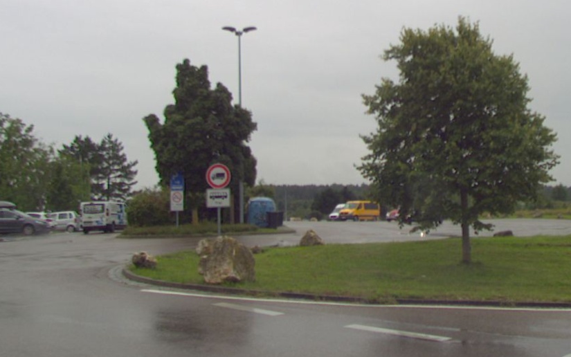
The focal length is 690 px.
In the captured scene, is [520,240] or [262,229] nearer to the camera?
[520,240]

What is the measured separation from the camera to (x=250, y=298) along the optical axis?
12.0 m

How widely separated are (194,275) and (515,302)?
731 centimetres

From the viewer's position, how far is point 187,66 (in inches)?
1307

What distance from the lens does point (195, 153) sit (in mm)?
31431

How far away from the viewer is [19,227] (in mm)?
45527

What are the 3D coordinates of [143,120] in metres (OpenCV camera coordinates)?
(-6.51, -2.64, 33.25)

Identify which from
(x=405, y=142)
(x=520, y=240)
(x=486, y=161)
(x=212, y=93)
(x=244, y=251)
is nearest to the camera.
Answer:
(x=244, y=251)

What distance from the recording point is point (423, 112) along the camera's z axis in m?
15.1

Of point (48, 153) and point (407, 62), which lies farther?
point (48, 153)

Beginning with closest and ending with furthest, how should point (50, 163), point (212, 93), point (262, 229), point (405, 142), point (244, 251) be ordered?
point (244, 251) < point (405, 142) < point (212, 93) < point (262, 229) < point (50, 163)

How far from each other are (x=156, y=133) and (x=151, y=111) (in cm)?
150

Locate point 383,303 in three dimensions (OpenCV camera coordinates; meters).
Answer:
(1.61, 1.98, 11.12)

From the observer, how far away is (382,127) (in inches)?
607

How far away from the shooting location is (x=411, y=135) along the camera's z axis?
15315mm

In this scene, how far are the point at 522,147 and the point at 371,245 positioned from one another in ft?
23.6

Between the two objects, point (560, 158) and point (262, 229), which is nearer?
point (560, 158)

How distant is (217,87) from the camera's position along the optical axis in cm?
3237

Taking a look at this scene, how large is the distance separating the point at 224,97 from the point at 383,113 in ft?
55.4

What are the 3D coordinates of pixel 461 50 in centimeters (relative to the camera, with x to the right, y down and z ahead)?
(392, -278, 1512)

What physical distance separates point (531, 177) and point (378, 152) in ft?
11.4

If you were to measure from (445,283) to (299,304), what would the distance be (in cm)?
402

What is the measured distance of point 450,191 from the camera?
1519 centimetres
